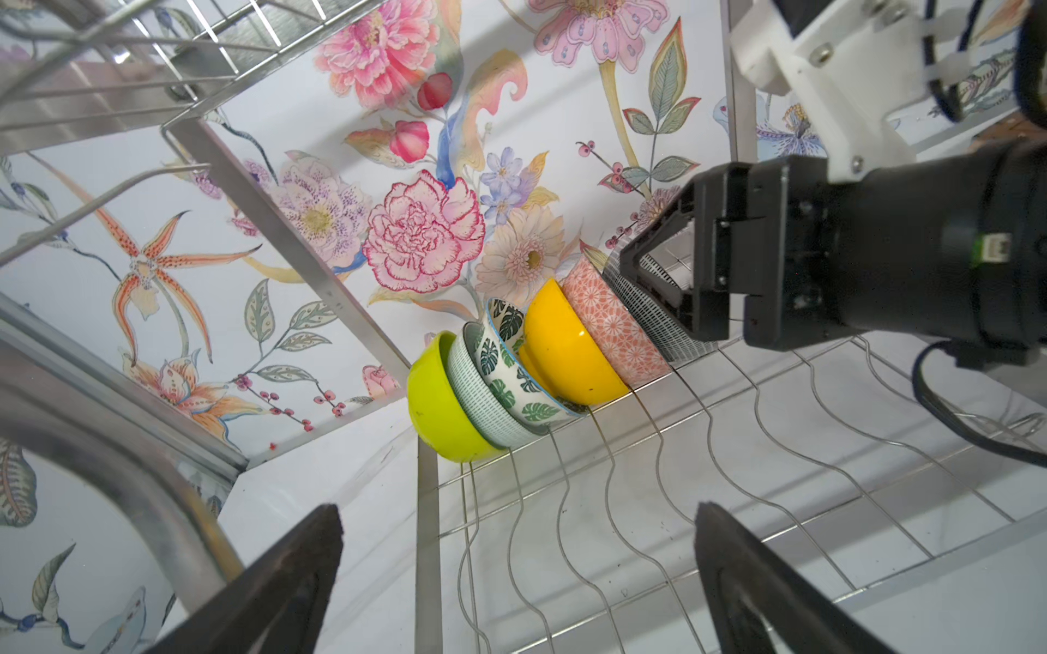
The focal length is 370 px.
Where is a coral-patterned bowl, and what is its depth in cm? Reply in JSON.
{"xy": [638, 362], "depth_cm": 26.8}
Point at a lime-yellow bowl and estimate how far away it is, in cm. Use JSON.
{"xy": [445, 428], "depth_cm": 27.8}
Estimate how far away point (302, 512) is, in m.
0.430
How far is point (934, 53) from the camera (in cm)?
13.5
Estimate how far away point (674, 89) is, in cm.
40.6
